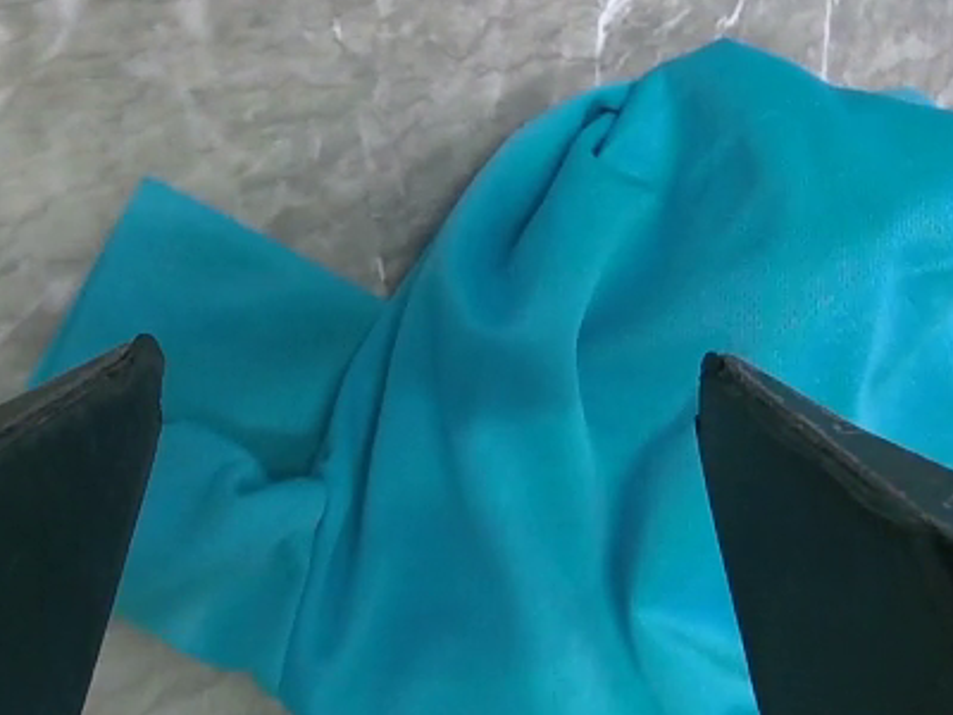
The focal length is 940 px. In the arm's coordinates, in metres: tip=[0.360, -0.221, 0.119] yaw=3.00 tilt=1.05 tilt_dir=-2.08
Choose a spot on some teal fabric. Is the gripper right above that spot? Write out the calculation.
Teal fabric: at (427, 515)
Spot straight below the gripper: (232, 349)
Offset right in the picture ~ 0.041 m
Offset up in the picture ~ -0.040 m
Picture right, in the arm's axes = (cos(yaw), sin(yaw)) = (cos(3.00), sin(3.00)) = (-0.990, 0.141)
Picture up, in the arm's axes = (-sin(yaw), cos(yaw)) = (-0.141, -0.990)
Move = offset right * picture right + offset up * picture up = 0.041 * (-0.990, 0.141) + (-0.040) * (-0.141, -0.990) = (-0.035, 0.045) m
New position = tip + move = (0.360, -0.221) + (-0.035, 0.045) = (0.325, -0.176) m
Length of the move = sqrt((-0.035)**2 + 0.045**2) = 0.057 m
Lined up (within 0.02 m)? 0.057 >= 0.02, so no
